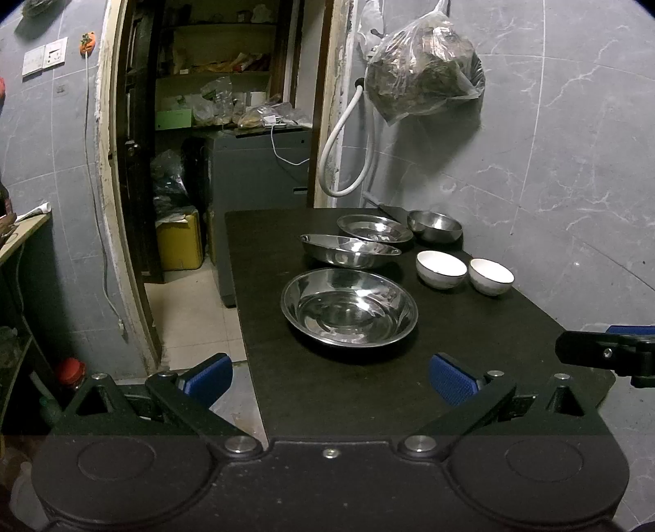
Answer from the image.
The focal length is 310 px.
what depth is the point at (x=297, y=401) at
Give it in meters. 0.272
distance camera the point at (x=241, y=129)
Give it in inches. 52.1
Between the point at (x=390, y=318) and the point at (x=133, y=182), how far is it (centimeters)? 165.2
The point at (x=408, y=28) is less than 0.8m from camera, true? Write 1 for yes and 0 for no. 1
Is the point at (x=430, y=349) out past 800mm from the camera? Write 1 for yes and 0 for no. 0
